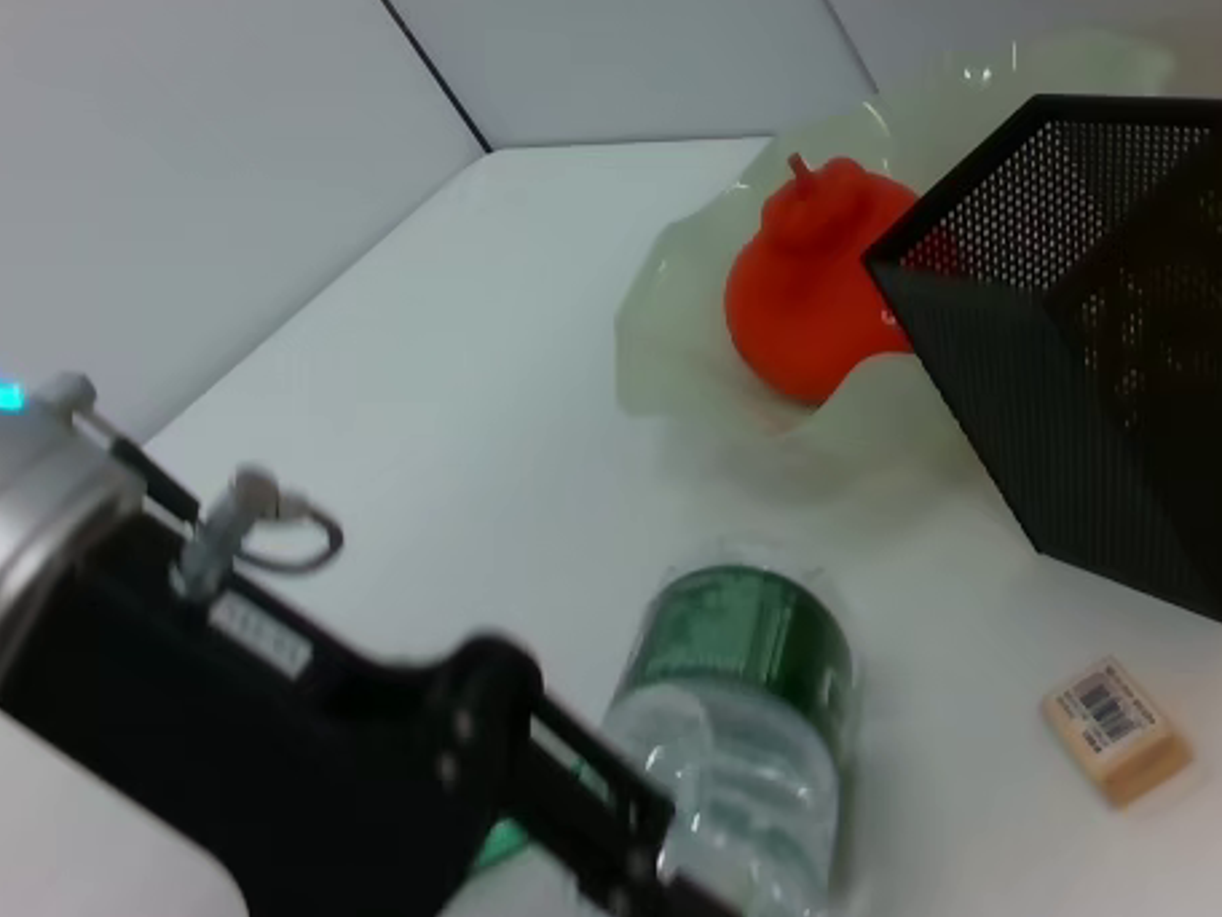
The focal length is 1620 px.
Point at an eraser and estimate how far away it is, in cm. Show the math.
Pixel: (1116, 727)
Opposite edges: (1077, 680), (1156, 785)
Size in pixels = √((1156 - 1077)² + (785 - 680)²) = 131 px
True size ≈ 3.1 cm
Distance = focal length × true size / size in pixels = 1620 × 3.1 / 131 = 38.3 cm
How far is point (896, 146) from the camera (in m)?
0.646
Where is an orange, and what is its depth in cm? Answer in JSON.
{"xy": [818, 285], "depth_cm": 56.8}
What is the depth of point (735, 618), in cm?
41.9
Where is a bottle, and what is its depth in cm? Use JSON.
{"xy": [746, 749], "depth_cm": 38.4}
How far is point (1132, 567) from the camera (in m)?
0.422
